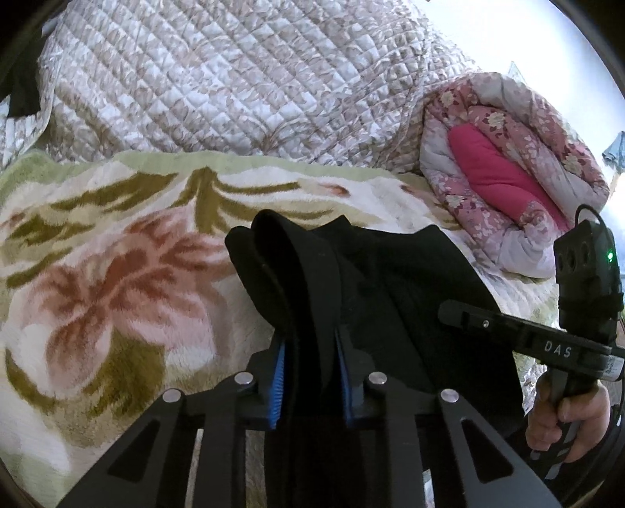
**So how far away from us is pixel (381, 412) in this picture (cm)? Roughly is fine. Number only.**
6

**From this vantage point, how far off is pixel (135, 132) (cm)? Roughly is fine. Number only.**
28

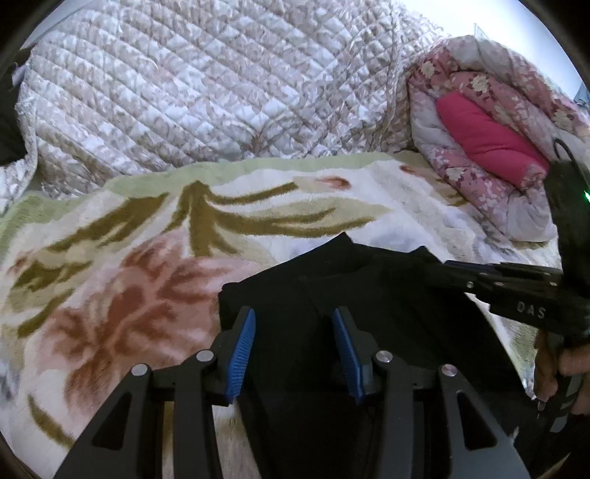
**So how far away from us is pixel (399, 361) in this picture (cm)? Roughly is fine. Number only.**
7

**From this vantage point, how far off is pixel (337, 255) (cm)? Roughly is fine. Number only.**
19

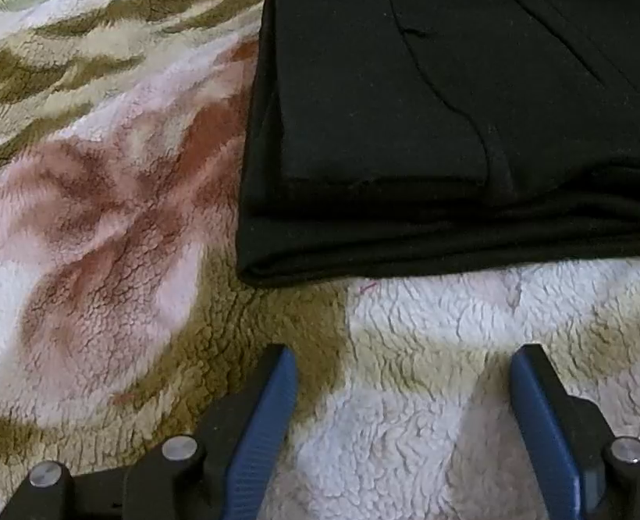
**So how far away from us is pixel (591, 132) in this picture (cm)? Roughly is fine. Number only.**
11

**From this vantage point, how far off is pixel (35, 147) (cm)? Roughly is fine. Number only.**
19

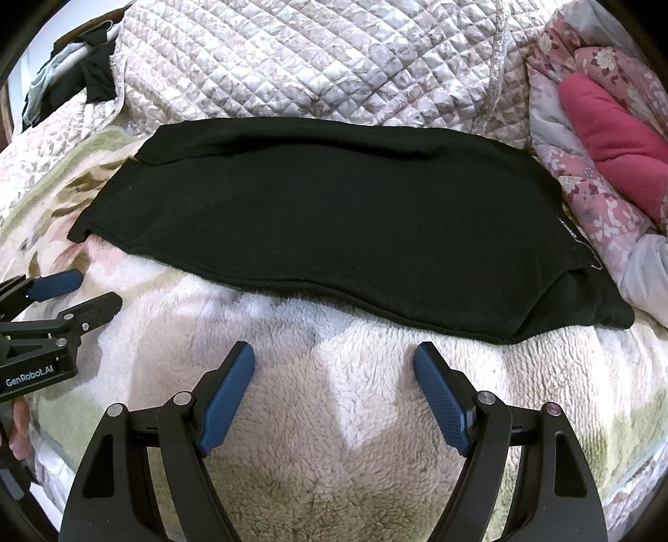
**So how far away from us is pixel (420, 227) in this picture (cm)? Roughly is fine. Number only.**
16

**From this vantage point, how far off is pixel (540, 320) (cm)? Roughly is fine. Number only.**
11

